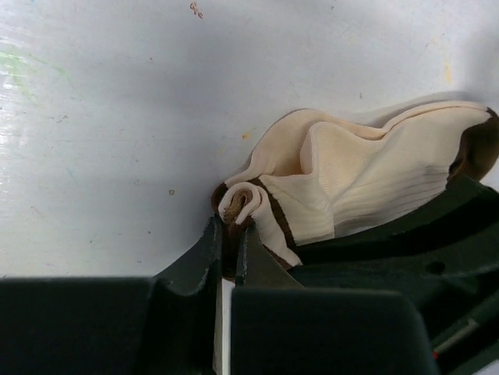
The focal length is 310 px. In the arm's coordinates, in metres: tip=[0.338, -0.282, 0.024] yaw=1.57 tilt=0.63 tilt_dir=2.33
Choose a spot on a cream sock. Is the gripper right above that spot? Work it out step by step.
Cream sock: pixel (366, 180)
Where the gripper would land: (224, 211)
Error right in the image ≈ 0.088 m
Error up in the image ≈ 0.006 m
Image right, in the arm's axes = (cos(yaw), sin(yaw)) = (cos(1.57), sin(1.57)) = (0.001, 1.000)
Image up, in the arm's axes = (-sin(yaw), cos(yaw)) = (-1.000, 0.001)
Move = error right × image right + error up × image up = 0.088 × (0.001, 1.000) + 0.006 × (-1.000, 0.001) = (-0.006, 0.088) m
New position = tip + move = (0.338, -0.282) + (-0.006, 0.088) = (0.332, -0.194) m
Distance to move = √((-0.006)² + 0.088²) = 0.088 m
Lined up (within 0.02 m)? 0.088 ≥ 0.02, so no
